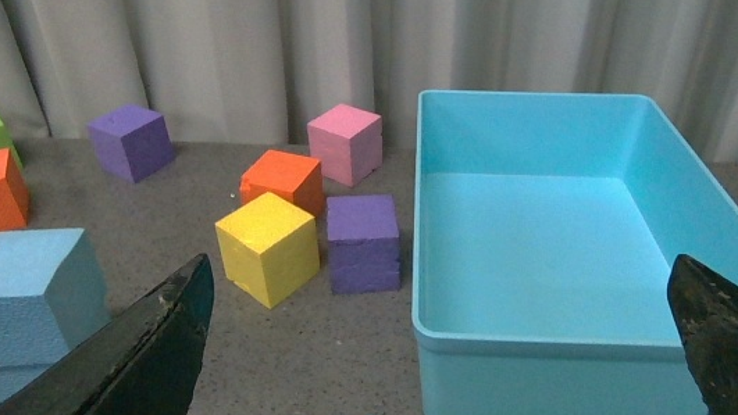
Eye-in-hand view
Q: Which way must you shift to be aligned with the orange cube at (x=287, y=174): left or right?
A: left
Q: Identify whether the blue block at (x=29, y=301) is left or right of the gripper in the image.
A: left
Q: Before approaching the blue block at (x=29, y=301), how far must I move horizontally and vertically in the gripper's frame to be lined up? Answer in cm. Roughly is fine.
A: 22cm left / 17cm down
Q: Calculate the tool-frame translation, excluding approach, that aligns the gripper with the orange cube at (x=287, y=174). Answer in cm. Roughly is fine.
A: 10cm left / 22cm down
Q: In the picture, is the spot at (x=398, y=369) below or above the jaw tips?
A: below
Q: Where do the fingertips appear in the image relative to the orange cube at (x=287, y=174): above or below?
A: below
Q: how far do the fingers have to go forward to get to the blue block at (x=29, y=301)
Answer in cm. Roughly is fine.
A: 16cm
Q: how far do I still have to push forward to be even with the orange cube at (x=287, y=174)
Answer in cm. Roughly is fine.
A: 37cm
